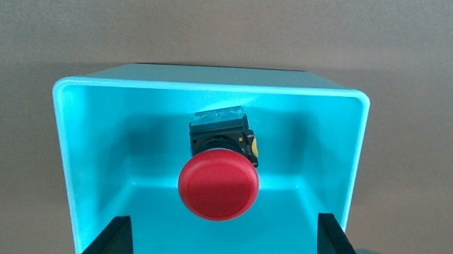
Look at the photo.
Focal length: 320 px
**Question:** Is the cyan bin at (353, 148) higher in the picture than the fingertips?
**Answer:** yes

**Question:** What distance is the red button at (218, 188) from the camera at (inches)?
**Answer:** 5.8

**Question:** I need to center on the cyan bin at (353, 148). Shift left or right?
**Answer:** right

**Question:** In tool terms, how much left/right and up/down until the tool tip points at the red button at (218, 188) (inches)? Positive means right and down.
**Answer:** [-0.1, -0.9]

